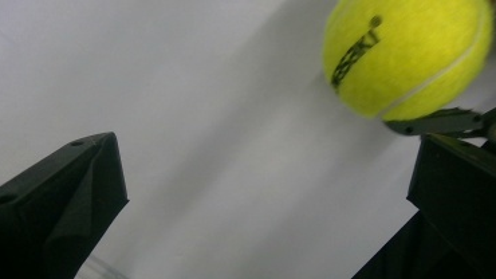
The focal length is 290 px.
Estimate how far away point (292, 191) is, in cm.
20.7
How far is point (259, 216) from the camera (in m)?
0.21
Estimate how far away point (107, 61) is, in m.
0.18
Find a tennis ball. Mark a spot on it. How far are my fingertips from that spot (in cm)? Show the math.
Where the fingertips would meet: at (281, 177), depth ≈ 11.2 cm
Tennis ball: at (408, 55), depth ≈ 10.9 cm
Forward = object depth - fingertip depth = 10.9 - 11.2 = -0.3 cm
Right of the fingertips ≈ 4.8 cm
Down from the fingertips ≈ -4.6 cm
Straight-line distance = sqrt(forward^2 + right^2 + down^2) = sqrt((-0.3)^2 + 4.8^2 + (-4.6)^2) = 6.7 cm
